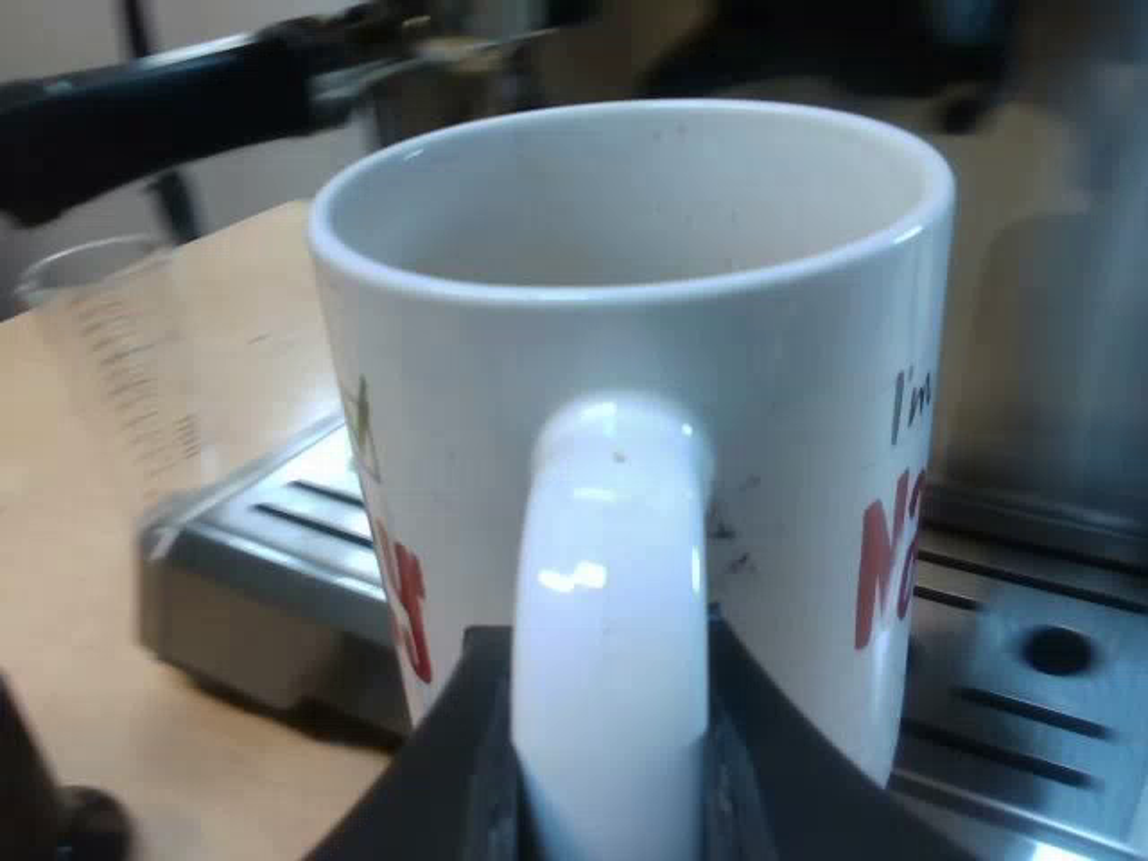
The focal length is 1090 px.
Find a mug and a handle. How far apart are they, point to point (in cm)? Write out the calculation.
Mug: at (635, 330), depth ≈ 12.1 cm
Handle: at (607, 689), depth ≈ 8.9 cm
Gap in the image plane ≈ 3.3 cm
Depth gap = 12.1 - 8.9 = 3.2 cm
Total distance = √(gap in the image plane² + depth gap²) = √(3.3² + 3.2²) = 4.6 cm
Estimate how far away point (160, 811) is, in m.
0.313
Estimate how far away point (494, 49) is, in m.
0.293
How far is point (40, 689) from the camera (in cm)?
36.4
